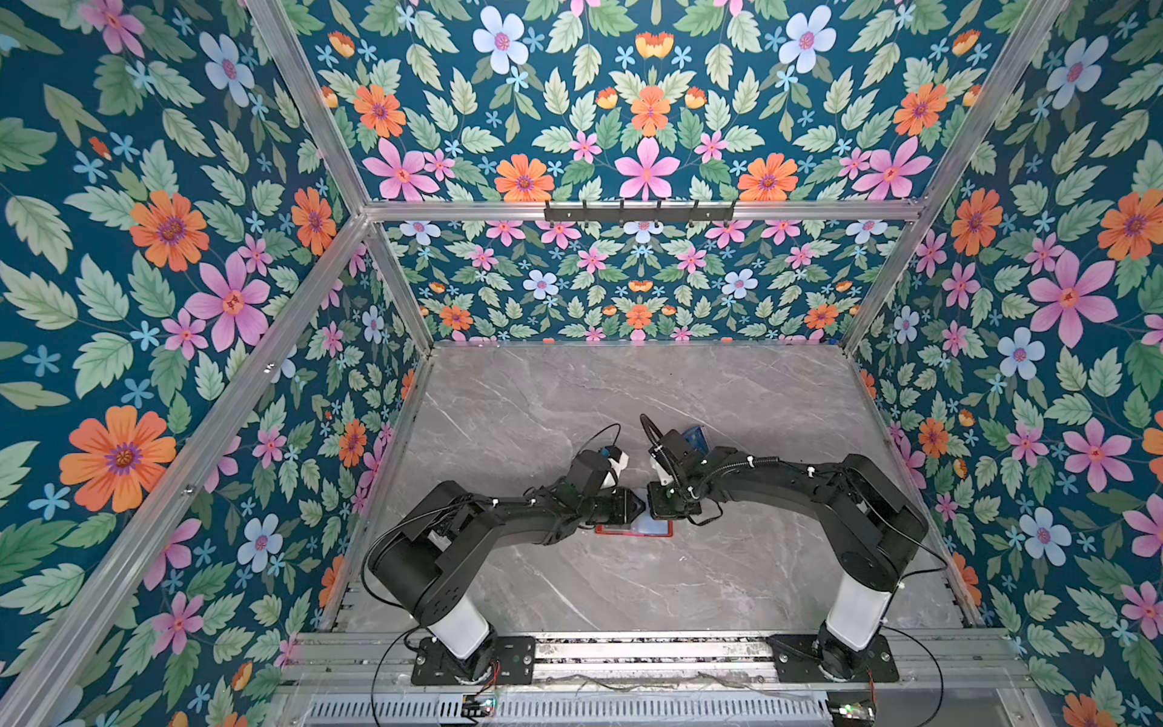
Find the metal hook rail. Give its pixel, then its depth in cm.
(695, 215), 93.5 cm
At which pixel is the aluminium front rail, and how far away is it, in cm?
(312, 667), 77.6 cm
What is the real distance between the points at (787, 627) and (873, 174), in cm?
89.4
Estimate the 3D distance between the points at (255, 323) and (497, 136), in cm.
53.0
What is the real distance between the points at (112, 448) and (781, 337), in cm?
130.7
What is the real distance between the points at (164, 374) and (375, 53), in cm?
59.5
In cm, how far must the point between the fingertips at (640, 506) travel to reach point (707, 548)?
15.5
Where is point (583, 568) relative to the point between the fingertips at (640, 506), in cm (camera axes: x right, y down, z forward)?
-11.3, 11.0, -4.1
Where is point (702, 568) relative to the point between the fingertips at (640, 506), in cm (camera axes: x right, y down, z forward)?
11.8, 10.9, -4.4
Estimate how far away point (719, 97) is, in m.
0.794
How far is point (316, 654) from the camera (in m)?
0.782
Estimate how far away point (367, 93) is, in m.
0.789
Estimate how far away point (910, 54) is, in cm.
74.1
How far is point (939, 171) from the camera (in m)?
0.887
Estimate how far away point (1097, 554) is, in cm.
63.6
